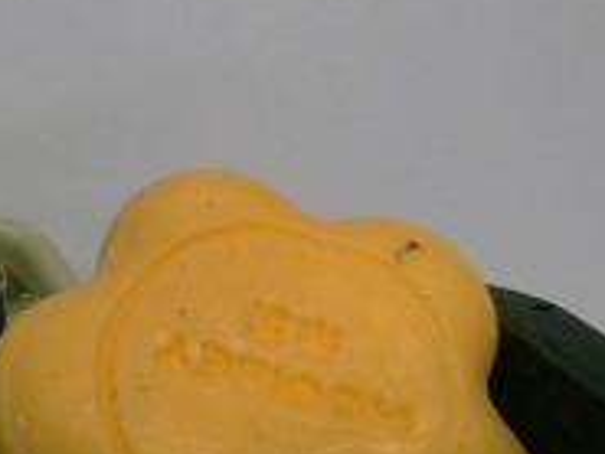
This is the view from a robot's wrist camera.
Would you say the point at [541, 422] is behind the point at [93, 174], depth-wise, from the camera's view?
no

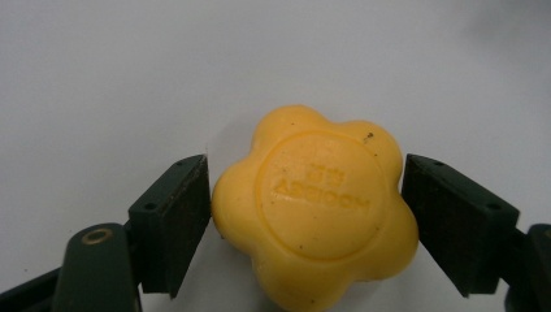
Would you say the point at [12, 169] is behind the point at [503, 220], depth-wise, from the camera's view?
yes

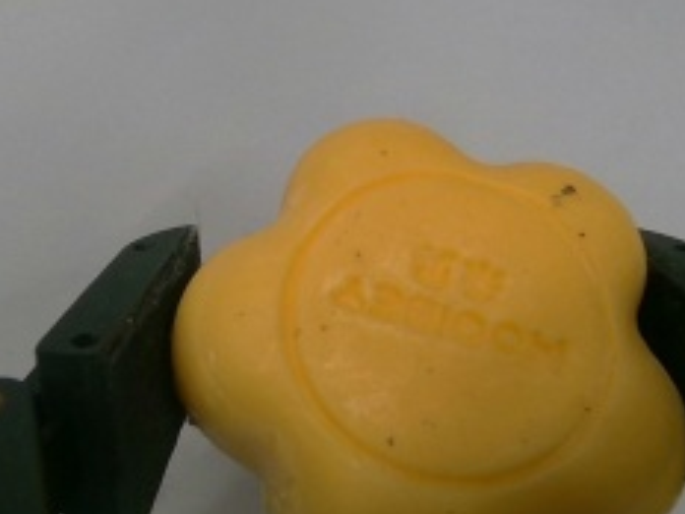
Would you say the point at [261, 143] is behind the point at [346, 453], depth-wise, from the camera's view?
yes

